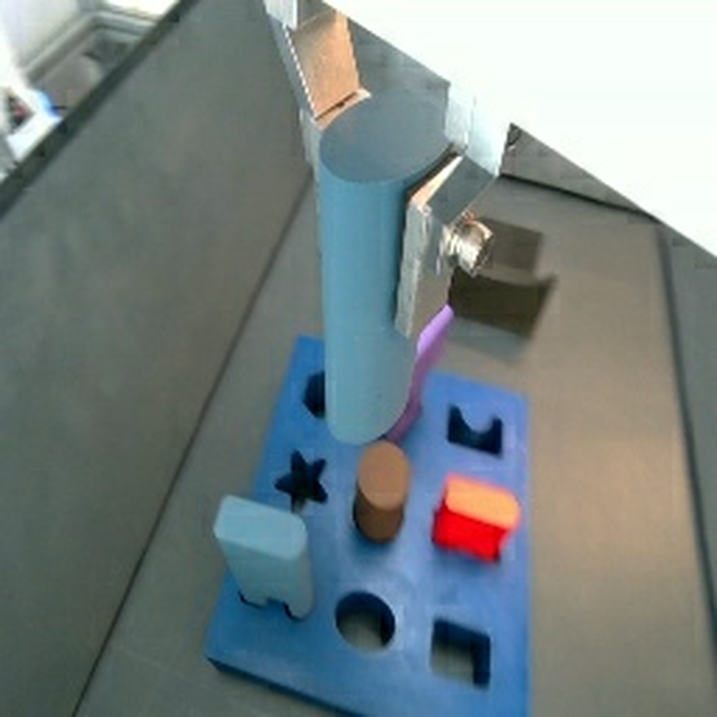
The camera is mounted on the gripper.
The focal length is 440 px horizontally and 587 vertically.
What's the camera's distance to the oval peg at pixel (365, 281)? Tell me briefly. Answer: It's about 5.6 inches away.
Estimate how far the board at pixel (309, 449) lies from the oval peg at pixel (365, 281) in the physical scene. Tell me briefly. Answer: About 10.3 inches.
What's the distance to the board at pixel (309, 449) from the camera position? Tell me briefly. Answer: I'd say 15.2 inches.
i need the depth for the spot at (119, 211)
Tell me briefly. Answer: Its depth is about 16.4 inches.
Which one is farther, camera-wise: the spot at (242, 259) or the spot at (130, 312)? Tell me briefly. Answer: The spot at (242, 259) sits farther back.
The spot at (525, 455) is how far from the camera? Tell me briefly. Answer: 15.3 inches from the camera.
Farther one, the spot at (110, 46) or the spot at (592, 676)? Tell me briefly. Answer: It's the spot at (110, 46).
